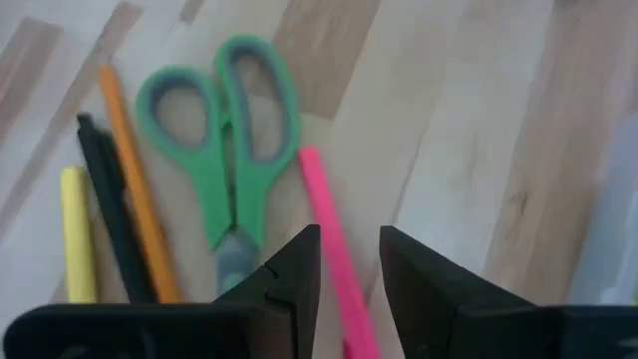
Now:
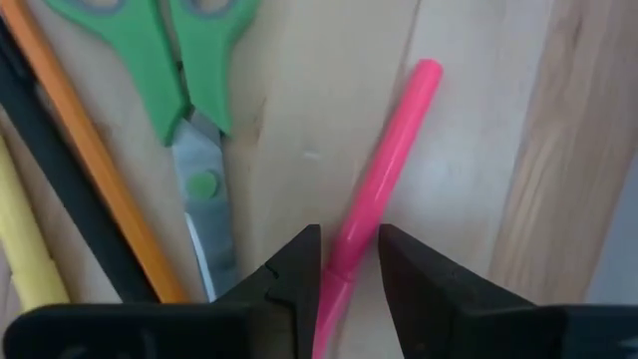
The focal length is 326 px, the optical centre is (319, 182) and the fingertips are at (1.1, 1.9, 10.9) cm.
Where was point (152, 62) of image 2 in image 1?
[214, 187]
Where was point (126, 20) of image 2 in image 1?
[201, 158]
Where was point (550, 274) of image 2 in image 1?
out of view
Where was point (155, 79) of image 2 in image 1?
[214, 200]
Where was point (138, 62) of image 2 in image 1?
[204, 186]
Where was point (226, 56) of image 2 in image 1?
[268, 191]
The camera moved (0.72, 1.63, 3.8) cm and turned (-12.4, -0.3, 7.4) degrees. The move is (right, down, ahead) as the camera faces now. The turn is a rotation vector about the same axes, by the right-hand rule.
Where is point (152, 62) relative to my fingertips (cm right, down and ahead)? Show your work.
Same point in image 1: (214, 187)
Lens distortion: small
With the camera's turn undone = (214, 187) rotated by (12.4, 0.3, -7.4) degrees = (211, 130)
Shift in y = 130 - 62 = 68 px
Pixels from centre = 130 - 182 = -52 px
Depth = (focal length * move down - pixels from centre * move ahead) / shift = (326 * 1.63 - (-52) * 3.8) / 68 = (531.38 - (-197.6)) / 68 = 728.98 / 68 = 10.7 cm
Right of the camera = (x - centre x) * depth / focal length = (152 - 319) * 10.7 / 326 = -5.5 cm
Down from the camera = (y - centre y) * depth / focal length = (62 - 182) * 10.7 / 326 = -3.9 cm
Offset = (right, down, depth) - fingertips = (-5.5, -3.9, 10.7) - (1.1, 1.9, 10.9) = (-6.6, -5.8, -0.2) cm
Between the fingers? no
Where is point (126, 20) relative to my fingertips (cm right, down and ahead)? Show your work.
Same point in image 1: (201, 158)
Lens distortion: small
With the camera's turn undone = (201, 158) rotated by (12.4, 0.3, -7.4) degrees = (192, 101)
Shift in y = 101 - 20 = 81 px
Pixels from centre = 101 - 182 = -81 px
Depth = (focal length * move down - pixels from centre * move ahead) / shift = (326 * 1.63 - (-81) * 3.8) / 81 = (531.38 - (-307.8)) / 81 = 839.18 / 81 = 10.4 cm
Right of the camera ~ -6.3 cm
Down from the camera ~ -5.3 cm
Offset = (right, down, depth) - fingertips = (-6.3, -5.3, 10.4) - (1.1, 1.9, 10.9) = (-7.4, -7.2, -0.5) cm
Between the fingers? no
